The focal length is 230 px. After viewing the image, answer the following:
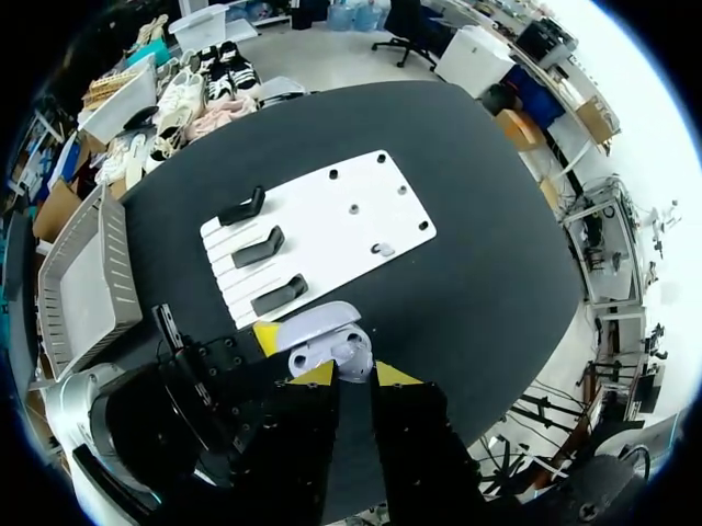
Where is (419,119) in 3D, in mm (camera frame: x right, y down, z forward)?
(124, -302, 365)

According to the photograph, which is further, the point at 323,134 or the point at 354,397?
the point at 323,134

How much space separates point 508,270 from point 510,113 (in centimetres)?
208.3

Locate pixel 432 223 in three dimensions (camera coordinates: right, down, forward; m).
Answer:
(0.116, -0.079, 0.329)

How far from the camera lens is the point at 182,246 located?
260 millimetres

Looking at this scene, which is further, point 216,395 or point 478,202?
point 478,202

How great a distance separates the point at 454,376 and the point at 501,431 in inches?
58.36

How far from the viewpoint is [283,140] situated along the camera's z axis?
0.309 metres

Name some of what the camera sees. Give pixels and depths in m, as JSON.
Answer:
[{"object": "case", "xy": [329, 340], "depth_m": 0.116}]

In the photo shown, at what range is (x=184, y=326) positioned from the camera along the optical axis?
0.246 m

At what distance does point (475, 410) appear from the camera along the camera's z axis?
0.301 m

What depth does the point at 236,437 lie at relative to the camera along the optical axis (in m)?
0.120

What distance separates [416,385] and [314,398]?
42 millimetres

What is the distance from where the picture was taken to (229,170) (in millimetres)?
288

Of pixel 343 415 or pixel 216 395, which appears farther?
pixel 343 415

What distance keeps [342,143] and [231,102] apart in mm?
511

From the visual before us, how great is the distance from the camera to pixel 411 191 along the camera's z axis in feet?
1.058

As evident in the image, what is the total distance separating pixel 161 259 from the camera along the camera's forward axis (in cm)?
25.1
